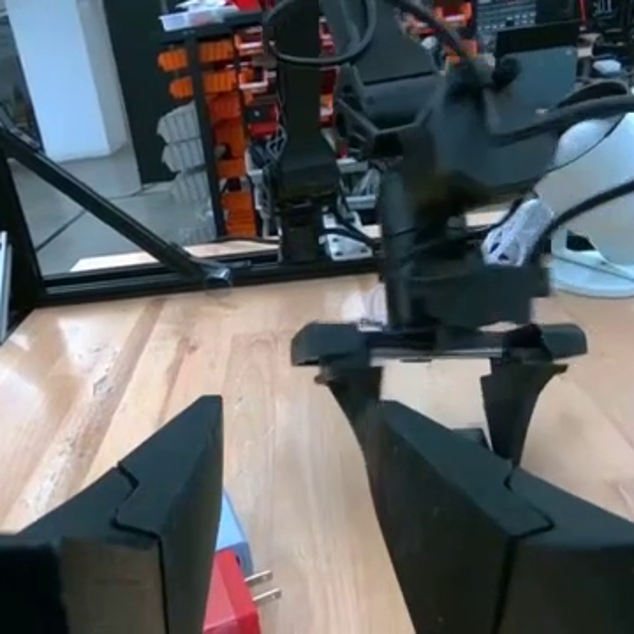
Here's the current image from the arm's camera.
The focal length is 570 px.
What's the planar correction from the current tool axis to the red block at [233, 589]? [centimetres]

left by 1.2 centimeters, down by 17.1 centimeters

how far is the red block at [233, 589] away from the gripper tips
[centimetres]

21.2 centimeters

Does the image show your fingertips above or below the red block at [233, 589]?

above

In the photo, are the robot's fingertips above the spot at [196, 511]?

yes

